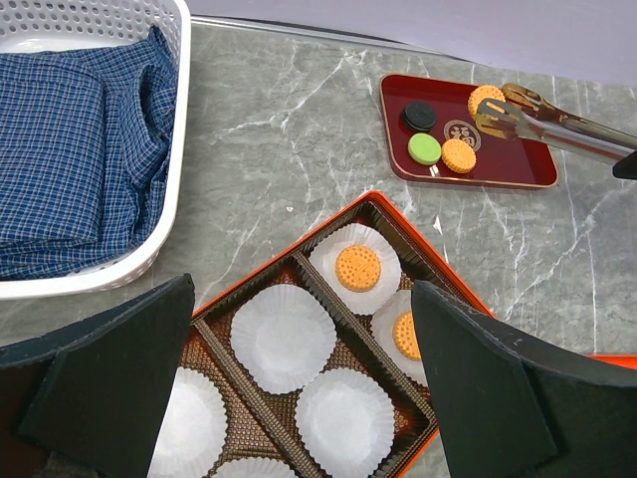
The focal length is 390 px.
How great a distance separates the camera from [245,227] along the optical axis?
0.409m

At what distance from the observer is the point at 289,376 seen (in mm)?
344

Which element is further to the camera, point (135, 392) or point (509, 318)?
point (509, 318)

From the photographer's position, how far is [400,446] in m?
0.321

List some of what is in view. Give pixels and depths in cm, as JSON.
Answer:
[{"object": "black cookie", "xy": [419, 117], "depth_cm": 51.1}, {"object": "folded blue checked cloth", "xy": [69, 149], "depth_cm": 35.1}]

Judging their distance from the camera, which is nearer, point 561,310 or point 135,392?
point 135,392

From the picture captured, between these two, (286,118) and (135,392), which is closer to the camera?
(135,392)

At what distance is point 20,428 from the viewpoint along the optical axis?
0.214 feet

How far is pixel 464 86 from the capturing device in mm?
552

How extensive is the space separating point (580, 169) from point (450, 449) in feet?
1.936

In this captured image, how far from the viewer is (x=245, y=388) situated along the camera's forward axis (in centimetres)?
30.3

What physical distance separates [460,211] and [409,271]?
12.5 cm

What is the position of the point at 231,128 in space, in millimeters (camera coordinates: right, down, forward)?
(-101, -132, 457)

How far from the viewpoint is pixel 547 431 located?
2.40 inches

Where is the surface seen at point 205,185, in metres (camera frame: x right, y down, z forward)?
(-0.120, -0.060, 0.420)

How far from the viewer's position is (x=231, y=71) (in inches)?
19.45

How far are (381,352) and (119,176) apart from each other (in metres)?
0.292

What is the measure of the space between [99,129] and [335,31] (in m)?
0.376
